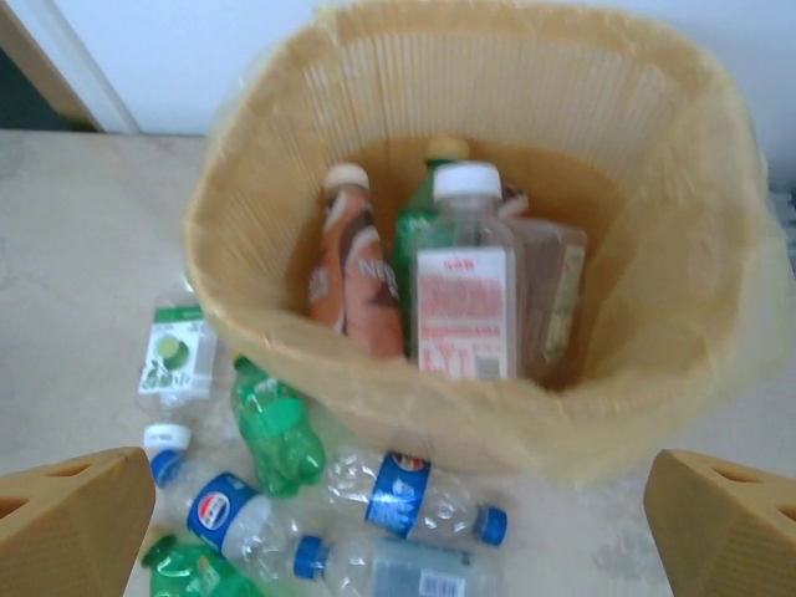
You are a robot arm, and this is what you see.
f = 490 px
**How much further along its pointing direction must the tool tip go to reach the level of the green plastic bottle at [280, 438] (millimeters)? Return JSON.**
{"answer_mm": 252}

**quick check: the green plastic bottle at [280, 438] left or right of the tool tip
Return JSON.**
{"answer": "left"}

